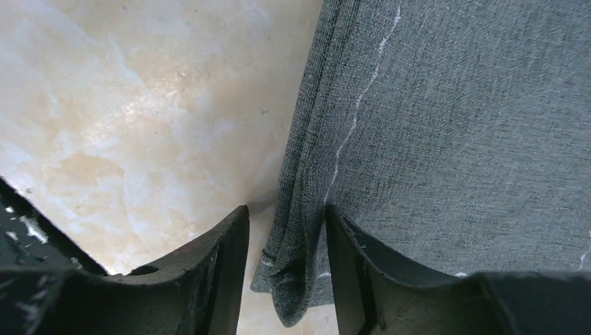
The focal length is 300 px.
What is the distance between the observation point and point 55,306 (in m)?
0.031

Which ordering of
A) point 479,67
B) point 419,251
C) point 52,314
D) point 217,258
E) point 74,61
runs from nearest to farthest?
point 52,314 → point 217,258 → point 74,61 → point 479,67 → point 419,251

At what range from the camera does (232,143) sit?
5.52 inches

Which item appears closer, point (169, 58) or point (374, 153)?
point (169, 58)

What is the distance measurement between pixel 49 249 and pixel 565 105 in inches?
10.89

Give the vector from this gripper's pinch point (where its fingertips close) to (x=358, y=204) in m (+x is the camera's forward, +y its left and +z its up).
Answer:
(0.011, -0.037, 0.002)

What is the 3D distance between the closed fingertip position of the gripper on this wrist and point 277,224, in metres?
0.010

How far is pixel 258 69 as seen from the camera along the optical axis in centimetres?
13.2

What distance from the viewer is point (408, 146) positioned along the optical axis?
0.509ft

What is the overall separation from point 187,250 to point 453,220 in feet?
0.503

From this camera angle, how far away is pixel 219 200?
0.148 m

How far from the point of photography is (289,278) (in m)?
0.162

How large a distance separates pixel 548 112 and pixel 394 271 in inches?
6.34

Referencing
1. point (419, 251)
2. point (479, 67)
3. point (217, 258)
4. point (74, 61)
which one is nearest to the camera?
point (217, 258)

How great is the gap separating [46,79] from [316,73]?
0.108m

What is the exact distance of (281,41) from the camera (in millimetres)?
130

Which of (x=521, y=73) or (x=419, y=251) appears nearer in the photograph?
(x=521, y=73)

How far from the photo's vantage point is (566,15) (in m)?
0.146

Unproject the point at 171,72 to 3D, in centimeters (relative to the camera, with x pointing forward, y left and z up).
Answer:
(12.5, 5.2, 4.0)

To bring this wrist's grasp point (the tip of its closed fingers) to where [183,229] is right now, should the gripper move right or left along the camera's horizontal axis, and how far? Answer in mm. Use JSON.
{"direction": "left", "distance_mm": 52}

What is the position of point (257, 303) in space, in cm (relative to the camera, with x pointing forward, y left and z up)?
(17.3, 2.2, -7.7)

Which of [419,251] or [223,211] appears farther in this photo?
[419,251]

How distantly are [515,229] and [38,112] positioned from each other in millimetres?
261

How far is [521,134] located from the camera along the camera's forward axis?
16.8cm

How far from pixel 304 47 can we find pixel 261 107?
0.032 metres

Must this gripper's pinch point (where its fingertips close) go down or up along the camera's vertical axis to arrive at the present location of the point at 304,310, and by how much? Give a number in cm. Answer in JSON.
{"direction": "down", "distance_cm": 5.8}

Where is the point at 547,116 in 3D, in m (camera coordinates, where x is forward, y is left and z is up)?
(0.168, -0.142, 0.030)
